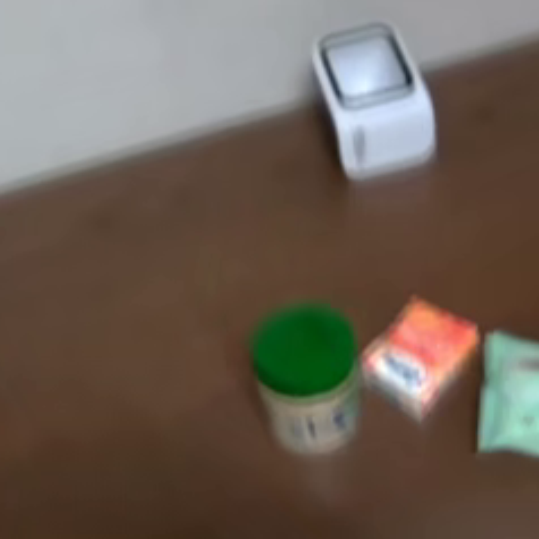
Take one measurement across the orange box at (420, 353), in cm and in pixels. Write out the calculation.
Actual span ~ 5.4 cm
Opposite edges: (390, 329), (452, 378)
Span in pixels = sqrt((452 - 390)**2 + (378 - 329)**2) = 79 px
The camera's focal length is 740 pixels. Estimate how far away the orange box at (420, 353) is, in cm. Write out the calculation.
Depth = focal length * actual span / span in pixels = 740 * 5.4 / 79 = 50.6 cm
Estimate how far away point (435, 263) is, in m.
0.60
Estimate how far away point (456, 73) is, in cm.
76.7
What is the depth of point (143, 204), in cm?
72.1
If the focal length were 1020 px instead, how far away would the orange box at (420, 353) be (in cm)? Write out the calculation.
Depth = focal length * actual span / span in pixels = 1020 * 5.4 / 79 = 69.7 cm
